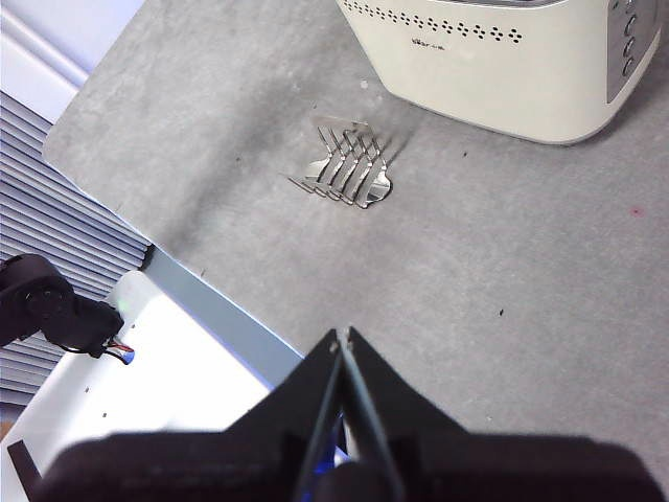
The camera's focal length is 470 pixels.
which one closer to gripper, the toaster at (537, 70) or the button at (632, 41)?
the toaster
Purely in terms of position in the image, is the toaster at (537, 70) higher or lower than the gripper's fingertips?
higher
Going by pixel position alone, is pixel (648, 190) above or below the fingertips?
above
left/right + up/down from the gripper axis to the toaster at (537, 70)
right 0.139 m, up 0.069 m
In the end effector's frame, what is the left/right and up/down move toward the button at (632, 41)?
right 0.209 m, up 0.089 m
